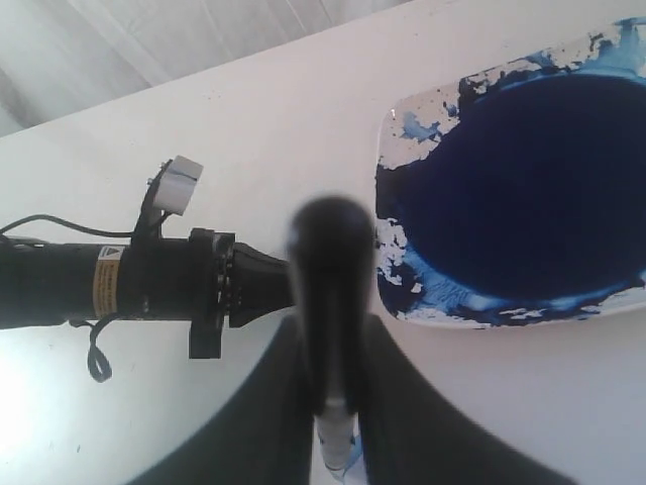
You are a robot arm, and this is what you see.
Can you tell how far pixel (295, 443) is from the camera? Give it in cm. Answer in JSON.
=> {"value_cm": 8.2}
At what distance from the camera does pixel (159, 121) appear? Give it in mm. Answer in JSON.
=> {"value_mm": 772}
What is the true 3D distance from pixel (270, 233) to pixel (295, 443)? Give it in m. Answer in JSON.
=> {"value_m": 0.409}
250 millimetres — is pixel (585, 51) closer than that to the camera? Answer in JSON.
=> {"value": false}
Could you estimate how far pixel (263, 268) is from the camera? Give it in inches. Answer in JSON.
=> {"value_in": 15.2}
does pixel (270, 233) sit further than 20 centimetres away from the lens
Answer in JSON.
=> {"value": true}
